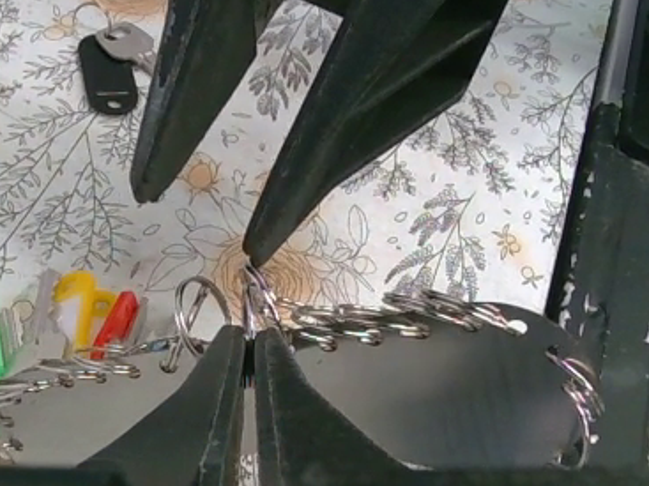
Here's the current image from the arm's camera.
Measured from the camera, the black tag at pixel (108, 78) is 29.8 centimeters away.
The width of the black tag at pixel (108, 78) is 2.2 centimeters.
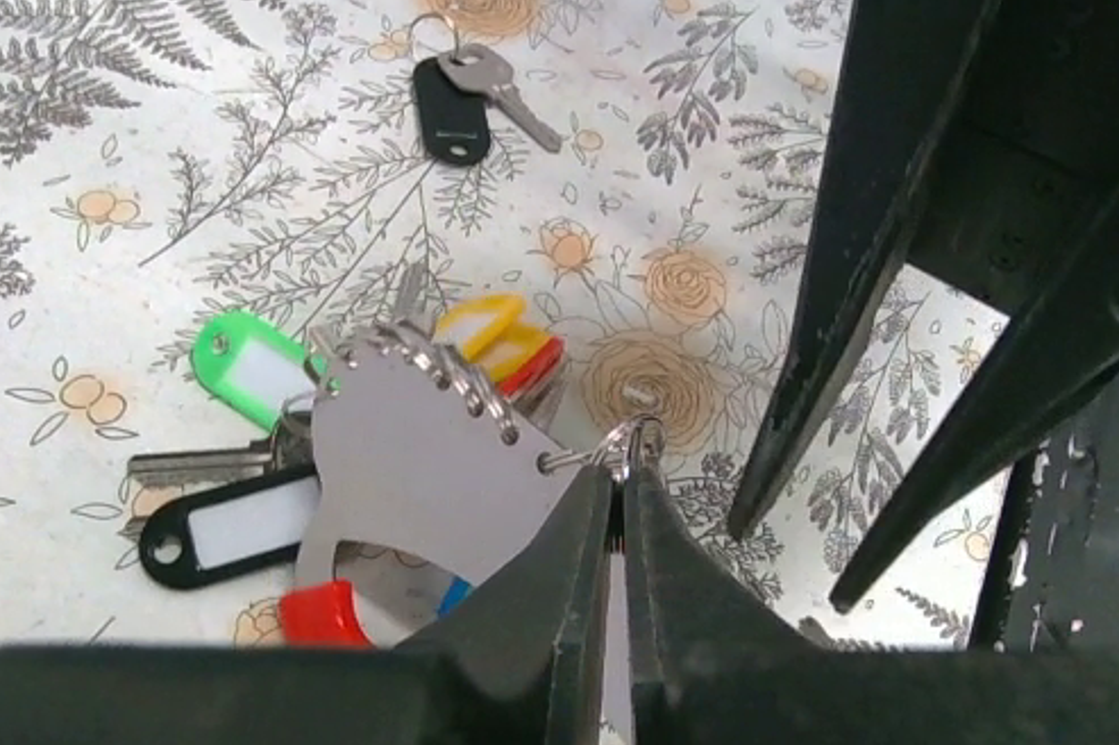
Measured from the camera, the black tag at pixel (452, 114) is 28.8 centimeters away.
